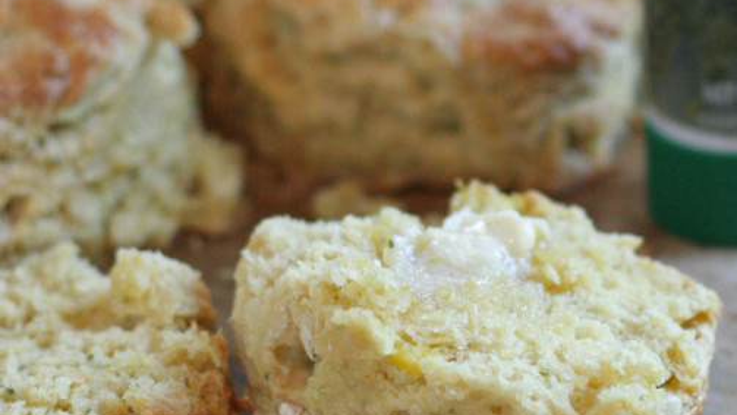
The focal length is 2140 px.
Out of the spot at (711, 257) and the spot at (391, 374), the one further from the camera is the spot at (711, 257).
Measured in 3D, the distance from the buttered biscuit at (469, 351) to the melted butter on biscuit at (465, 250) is two centimetres.
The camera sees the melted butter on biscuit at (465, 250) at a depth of thirty-four centimetres.
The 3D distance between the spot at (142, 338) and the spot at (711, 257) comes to eleven centimetres.
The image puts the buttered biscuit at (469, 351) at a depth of thirty-two centimetres.
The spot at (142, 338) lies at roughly thirty-five centimetres from the camera.
